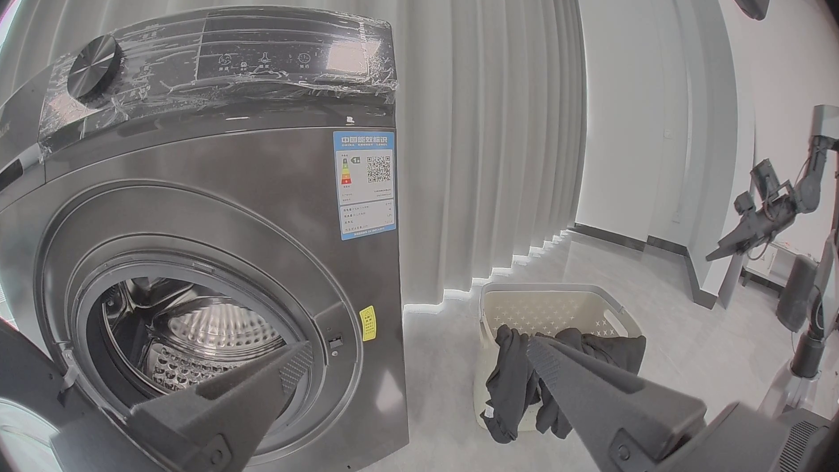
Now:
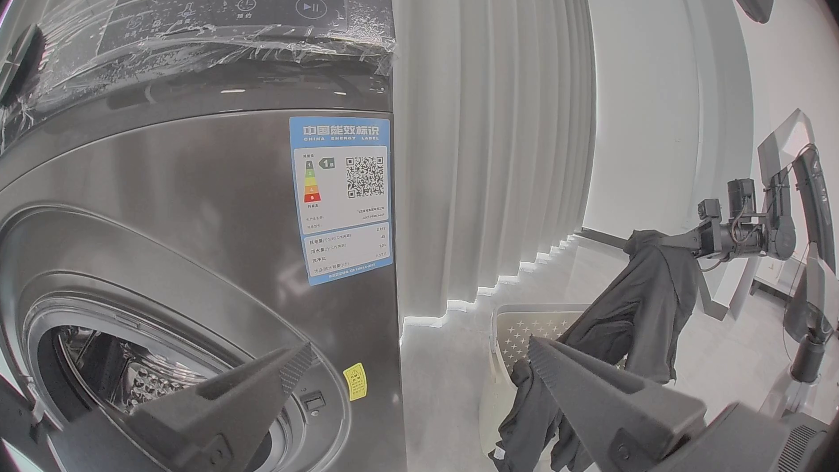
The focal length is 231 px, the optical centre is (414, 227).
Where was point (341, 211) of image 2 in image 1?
[364, 190]
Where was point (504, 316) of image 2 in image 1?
[492, 294]
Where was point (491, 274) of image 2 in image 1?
[485, 266]
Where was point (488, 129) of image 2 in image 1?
[478, 131]
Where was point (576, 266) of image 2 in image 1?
[570, 260]
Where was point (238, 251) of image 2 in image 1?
[298, 214]
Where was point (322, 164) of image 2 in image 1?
[352, 160]
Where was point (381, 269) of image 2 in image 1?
[389, 233]
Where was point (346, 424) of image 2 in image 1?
[358, 367]
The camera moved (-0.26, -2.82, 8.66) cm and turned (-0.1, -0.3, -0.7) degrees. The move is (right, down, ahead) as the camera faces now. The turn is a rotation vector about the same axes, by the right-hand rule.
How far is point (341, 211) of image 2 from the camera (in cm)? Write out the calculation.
Same point in image 1: (364, 190)
Lens distortion: small
Without the rotation = (364, 190) rotated by (0.1, 0.3, 0.7) degrees = (366, 189)
Disparity in x = 366 − 341 = 25 px
Pixels from centre = 366 − 414 = -48 px
Depth = (focal length × move right − pixels from centre × move ahead) / disparity = (231 × (-0.26) − (-48) × 8.66) / 25 = (-60.06 − (-415.68)) / 25 = 355.62 / 25 = 14.2 cm
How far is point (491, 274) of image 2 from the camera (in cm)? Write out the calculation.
Same point in image 1: (485, 266)
Lens distortion: small
Without the rotation = (485, 266) rotated by (0.1, 0.3, 0.7) degrees = (486, 267)
Disparity in y = 267 − 274 = -7 px, too small to triangulate
Estimated depth ≈ 113.4 cm
